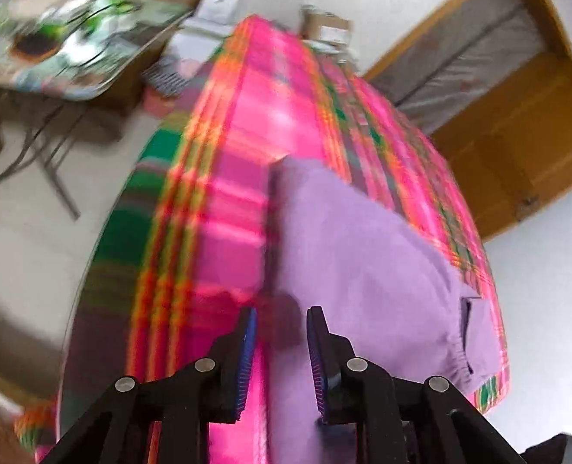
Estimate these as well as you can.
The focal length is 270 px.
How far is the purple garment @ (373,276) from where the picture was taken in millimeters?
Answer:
roughly 187 millimeters
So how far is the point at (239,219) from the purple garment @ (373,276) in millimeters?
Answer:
roughly 104 millimeters
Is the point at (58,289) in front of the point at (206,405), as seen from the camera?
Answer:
no
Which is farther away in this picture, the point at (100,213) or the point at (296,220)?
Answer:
the point at (100,213)
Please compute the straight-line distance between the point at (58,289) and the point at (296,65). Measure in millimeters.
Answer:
roughly 831 millimeters
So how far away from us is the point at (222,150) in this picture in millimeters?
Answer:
roughly 196 millimeters
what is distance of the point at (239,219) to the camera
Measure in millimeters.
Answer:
roughly 176 millimeters
